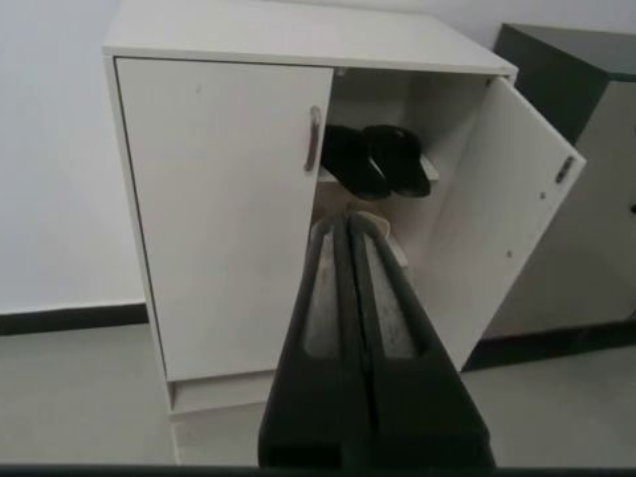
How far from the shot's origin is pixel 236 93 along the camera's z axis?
1.498 ft

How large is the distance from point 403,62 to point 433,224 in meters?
0.31

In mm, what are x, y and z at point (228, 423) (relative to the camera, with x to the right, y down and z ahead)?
(-179, 370, 864)

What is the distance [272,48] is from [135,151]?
181mm

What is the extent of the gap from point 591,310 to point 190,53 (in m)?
1.00

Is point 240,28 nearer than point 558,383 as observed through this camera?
Yes

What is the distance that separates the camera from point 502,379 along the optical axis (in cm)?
104.1

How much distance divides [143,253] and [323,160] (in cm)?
28.4

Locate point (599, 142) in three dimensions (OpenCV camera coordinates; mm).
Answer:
(407, -139, 635)

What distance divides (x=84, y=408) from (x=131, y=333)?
187 millimetres

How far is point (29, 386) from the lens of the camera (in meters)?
0.86

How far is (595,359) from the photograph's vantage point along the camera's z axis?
1.13 metres

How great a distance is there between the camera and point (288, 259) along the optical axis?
25.04 inches

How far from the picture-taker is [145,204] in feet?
1.68

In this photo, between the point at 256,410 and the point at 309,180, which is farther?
the point at 256,410

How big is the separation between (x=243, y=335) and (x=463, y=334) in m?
0.35

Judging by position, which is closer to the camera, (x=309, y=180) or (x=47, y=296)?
(x=309, y=180)

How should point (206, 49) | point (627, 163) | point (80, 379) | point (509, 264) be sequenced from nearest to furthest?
point (206, 49) < point (509, 264) < point (627, 163) < point (80, 379)

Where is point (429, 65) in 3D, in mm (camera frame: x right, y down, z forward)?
(124, -191, 487)

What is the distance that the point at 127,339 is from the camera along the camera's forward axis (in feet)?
3.16

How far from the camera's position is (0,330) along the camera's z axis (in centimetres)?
91.3

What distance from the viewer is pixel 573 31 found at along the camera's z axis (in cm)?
77.3

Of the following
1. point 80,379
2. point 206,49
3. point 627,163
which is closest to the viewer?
point 206,49
